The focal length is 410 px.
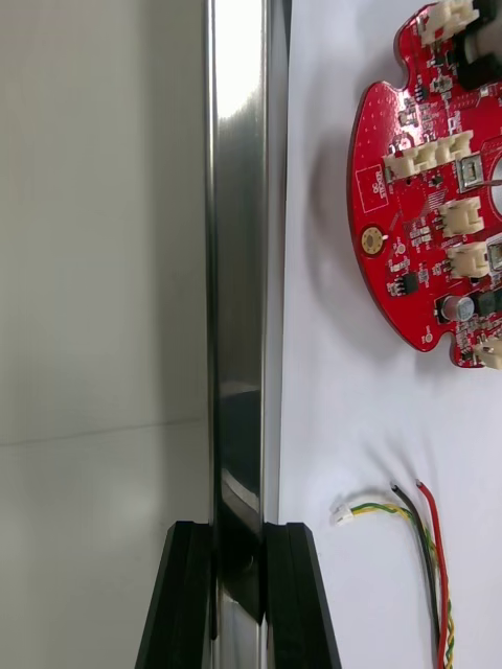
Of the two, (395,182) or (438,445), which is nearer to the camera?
(395,182)

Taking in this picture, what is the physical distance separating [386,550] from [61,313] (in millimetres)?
141

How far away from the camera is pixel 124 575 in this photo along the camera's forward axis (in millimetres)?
128

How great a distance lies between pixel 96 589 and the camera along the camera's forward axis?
127 millimetres

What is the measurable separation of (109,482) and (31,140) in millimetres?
95

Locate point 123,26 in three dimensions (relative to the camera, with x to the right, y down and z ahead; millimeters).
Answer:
(-30, -77, 102)

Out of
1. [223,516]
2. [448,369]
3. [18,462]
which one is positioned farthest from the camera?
[448,369]

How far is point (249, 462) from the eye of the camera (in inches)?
3.51

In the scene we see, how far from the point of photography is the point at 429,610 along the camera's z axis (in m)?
0.164

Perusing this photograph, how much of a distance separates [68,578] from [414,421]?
0.125m

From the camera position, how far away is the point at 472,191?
0.413 ft

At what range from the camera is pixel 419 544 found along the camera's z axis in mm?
157

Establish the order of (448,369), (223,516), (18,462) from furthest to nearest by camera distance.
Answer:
(448,369) > (18,462) > (223,516)

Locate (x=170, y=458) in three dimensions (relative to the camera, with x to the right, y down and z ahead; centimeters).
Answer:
(-2.1, 3.7, 12.4)

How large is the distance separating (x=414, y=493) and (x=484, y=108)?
0.431ft

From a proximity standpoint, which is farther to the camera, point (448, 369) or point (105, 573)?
point (448, 369)

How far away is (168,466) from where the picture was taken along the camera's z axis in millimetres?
125

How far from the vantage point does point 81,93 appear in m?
0.103

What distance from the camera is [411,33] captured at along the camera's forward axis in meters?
0.115

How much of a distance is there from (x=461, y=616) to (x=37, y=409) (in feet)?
0.601

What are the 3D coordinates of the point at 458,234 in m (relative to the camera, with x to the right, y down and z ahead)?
(0.067, -0.031, 0.127)

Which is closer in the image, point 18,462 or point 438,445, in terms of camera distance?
point 18,462

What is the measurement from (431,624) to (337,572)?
54mm
